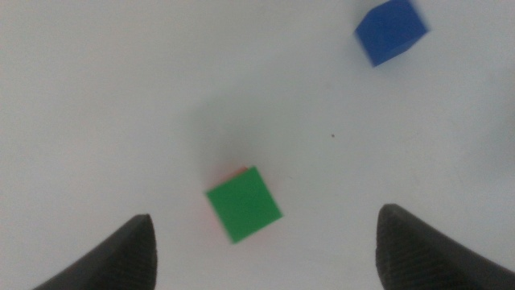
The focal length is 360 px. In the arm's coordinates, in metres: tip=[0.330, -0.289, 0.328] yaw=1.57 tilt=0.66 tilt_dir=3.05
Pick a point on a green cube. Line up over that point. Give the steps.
Green cube: pixel (247, 210)
Spot straight below the gripper: (249, 245)
Gap right in the image ≈ -0.004 m
Gap up in the image ≈ 0.026 m
Image right, in the arm's axes = (cos(yaw), sin(yaw)) = (cos(1.57), sin(1.57)) = (0.001, 1.000)
Image up, in the arm's axes = (-sin(yaw), cos(yaw)) = (-1.000, 0.001)
Move = gap right * image right + gap up * image up = -0.004 * (0.001, 1.000) + 0.026 * (-1.000, 0.001) = (-0.026, -0.004) m
Goal = tip + move = (0.330, -0.289) + (-0.026, -0.004) = (0.304, -0.293) m
Distance to move = sqrt((-0.026)^2 + (-0.004)^2) = 0.026 m
Lined up to begin with (within 0.02 m)? 0.026 >= 0.02, so no
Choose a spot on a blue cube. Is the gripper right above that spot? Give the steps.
Blue cube: pixel (390, 29)
Spot straight below the gripper: (249, 245)
Gap right in the image ≈ 0.164 m
Gap up in the image ≈ 0.225 m
Image right, in the arm's axes = (cos(yaw), sin(yaw)) = (cos(1.57), sin(1.57)) = (0.001, 1.000)
Image up, in the arm's axes = (-sin(yaw), cos(yaw)) = (-1.000, 0.001)
Move = gap right * image right + gap up * image up = 0.164 * (0.001, 1.000) + 0.225 * (-1.000, 0.001) = (-0.225, 0.164) m
Goal = tip + move = (0.330, -0.289) + (-0.225, 0.164) = (0.105, -0.125) m
Distance to move = sqrt((-0.225)^2 + 0.164^2) = 0.278 m
Lined up (within 0.02 m)? 0.278 >= 0.02, so no
